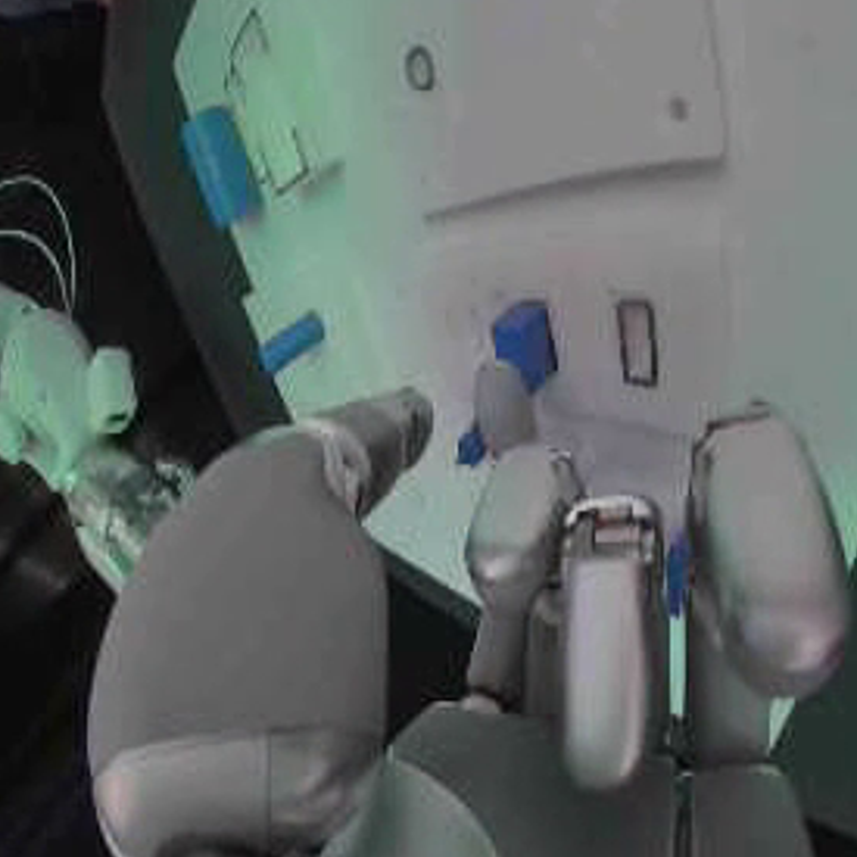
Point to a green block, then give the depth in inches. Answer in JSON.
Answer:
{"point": null, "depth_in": null}
